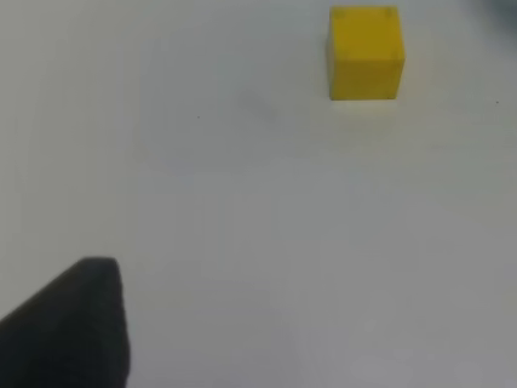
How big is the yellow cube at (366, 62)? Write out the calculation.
True size ≈ 5.4 cm
Opposite edges: (366, 6), (366, 98)
Apparent size = 98 − 6 = 92 px
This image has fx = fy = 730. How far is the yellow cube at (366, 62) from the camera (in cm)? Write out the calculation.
Distance = focal length × true size / apparent size = 730 × 5.4 / 92 = 42.8 cm
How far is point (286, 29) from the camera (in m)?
0.47
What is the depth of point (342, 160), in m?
0.42
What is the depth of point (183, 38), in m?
0.46
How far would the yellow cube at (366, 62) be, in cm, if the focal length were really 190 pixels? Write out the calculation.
Distance = focal length × true size / apparent size = 190 × 5.4 / 92 = 11.2 cm
